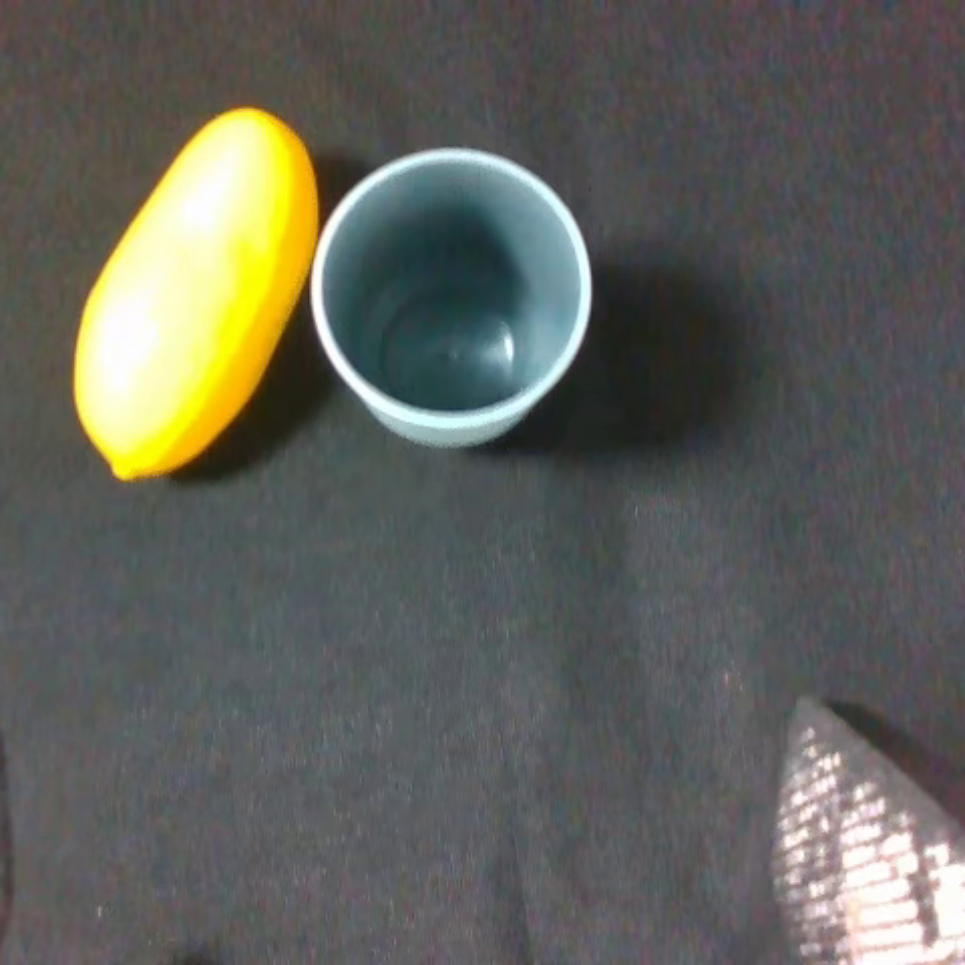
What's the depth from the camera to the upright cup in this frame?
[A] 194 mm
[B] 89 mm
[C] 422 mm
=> [C]
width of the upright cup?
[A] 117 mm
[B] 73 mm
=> [B]
